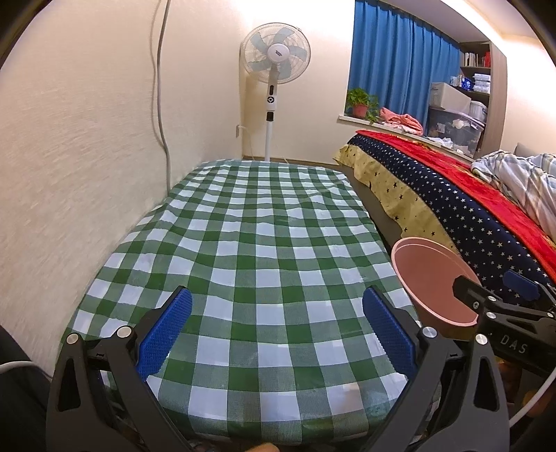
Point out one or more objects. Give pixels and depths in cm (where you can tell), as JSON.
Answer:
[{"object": "cream wall", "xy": [70, 156]}, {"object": "green checked tablecloth", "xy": [250, 243], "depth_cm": 34.2}]

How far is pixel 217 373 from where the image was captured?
0.161 m

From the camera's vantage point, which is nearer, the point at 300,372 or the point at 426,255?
the point at 300,372

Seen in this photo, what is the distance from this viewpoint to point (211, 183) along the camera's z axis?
1.721 ft

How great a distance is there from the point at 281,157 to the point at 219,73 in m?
1.016

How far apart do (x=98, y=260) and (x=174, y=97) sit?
400 millimetres

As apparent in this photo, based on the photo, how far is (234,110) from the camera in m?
1.127

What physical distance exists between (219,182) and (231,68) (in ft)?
2.555

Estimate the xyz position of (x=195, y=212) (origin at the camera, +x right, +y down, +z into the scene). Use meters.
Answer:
(-0.158, -0.027, 0.390)

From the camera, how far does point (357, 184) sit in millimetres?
1053

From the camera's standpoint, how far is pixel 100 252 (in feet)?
0.786

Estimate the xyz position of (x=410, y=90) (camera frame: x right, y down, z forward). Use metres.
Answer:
(1.547, -1.597, 1.767)

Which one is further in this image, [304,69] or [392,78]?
[392,78]

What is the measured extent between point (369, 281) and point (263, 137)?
60.49 inches

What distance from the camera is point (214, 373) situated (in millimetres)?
160

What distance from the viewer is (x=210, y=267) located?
28.6 centimetres

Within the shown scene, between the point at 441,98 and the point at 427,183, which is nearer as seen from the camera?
the point at 427,183

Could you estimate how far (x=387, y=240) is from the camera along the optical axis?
0.740m
